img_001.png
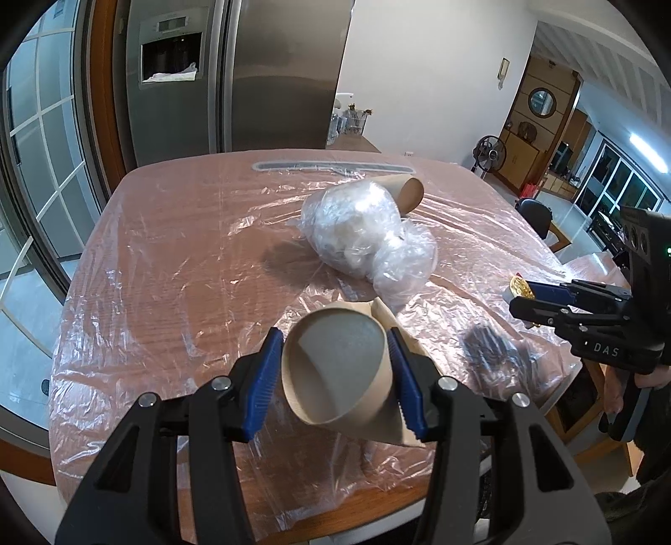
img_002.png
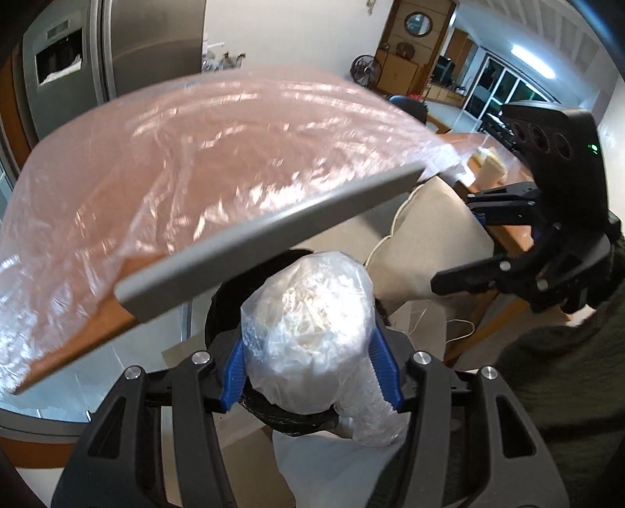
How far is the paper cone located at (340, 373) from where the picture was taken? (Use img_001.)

~91 mm

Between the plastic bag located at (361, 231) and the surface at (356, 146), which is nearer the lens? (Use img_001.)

the plastic bag located at (361, 231)

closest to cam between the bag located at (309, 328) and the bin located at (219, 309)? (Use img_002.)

the bag

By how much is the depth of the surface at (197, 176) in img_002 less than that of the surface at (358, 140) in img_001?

1418 mm

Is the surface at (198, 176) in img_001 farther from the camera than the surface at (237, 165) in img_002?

yes

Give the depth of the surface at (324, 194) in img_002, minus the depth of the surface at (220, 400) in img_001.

97 mm

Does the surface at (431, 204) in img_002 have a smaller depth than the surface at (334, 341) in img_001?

no

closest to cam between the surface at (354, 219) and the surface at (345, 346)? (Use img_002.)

the surface at (345, 346)

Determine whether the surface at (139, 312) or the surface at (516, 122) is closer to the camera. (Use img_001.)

the surface at (139, 312)

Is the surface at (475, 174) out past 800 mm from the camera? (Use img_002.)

no

